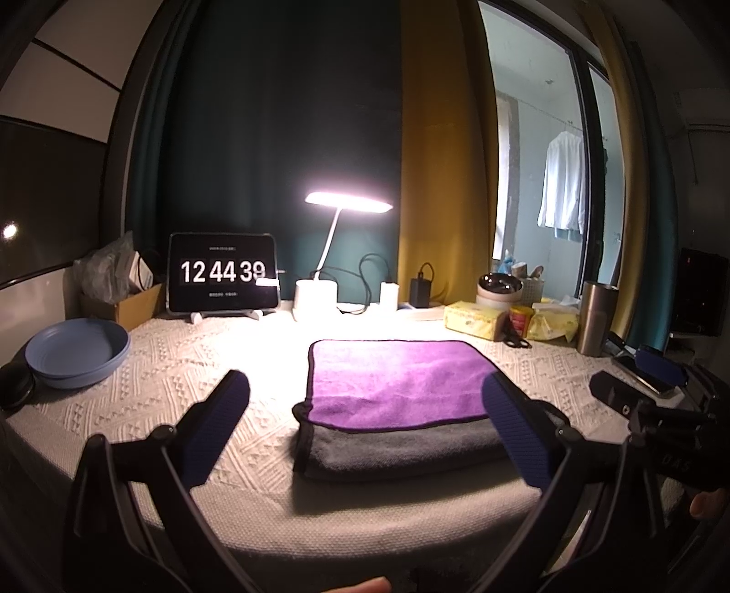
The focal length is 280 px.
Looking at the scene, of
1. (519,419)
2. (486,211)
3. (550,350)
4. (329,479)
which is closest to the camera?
(519,419)

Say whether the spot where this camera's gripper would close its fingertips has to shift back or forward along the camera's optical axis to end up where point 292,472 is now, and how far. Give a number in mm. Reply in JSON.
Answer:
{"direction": "forward", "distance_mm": 69}

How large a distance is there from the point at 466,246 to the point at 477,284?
0.377 ft

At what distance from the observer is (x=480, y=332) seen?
1.786 feet

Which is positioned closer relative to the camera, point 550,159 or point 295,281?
point 295,281

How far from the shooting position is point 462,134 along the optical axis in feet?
1.88

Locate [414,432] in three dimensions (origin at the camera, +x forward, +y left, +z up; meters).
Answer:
(0.253, -0.051, -0.137)

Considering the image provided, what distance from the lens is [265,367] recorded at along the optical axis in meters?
0.37

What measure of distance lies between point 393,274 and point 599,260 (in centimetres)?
101.2

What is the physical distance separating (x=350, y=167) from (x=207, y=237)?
35.8cm

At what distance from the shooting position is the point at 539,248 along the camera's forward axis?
2258 millimetres

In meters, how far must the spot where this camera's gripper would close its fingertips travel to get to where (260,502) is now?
0.15

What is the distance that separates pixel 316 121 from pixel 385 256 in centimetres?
36.8

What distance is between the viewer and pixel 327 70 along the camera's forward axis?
1.672 feet

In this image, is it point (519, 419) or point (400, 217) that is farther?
point (400, 217)

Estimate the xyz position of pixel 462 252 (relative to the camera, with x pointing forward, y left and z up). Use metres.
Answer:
(0.672, -0.251, 0.108)

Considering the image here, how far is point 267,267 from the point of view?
23.48 inches

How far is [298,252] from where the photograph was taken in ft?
2.12

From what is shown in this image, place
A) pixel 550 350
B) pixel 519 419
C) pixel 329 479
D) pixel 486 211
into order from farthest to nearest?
pixel 486 211 > pixel 550 350 > pixel 329 479 > pixel 519 419

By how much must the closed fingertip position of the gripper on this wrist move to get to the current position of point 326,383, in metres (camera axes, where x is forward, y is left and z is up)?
(0.214, 0.046, -0.078)

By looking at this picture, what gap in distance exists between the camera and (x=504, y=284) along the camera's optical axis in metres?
0.65

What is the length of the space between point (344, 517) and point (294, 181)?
0.62 metres

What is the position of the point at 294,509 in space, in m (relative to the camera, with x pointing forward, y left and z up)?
(0.161, 0.052, -0.162)

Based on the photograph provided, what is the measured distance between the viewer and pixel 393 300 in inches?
24.33

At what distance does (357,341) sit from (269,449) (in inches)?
11.21

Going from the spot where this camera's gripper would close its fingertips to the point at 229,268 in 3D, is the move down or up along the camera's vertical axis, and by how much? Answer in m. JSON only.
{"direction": "up", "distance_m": 0.093}

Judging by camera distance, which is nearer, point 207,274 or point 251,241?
point 207,274
